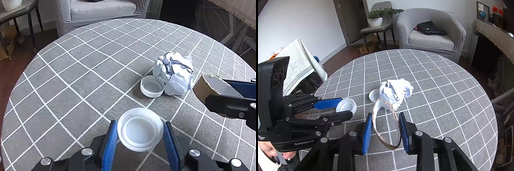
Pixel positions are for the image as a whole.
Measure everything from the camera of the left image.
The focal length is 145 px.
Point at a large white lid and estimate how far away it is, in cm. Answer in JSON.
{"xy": [139, 132], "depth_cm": 11.8}
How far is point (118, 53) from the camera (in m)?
0.23
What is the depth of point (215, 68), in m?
0.25
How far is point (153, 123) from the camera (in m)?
0.12
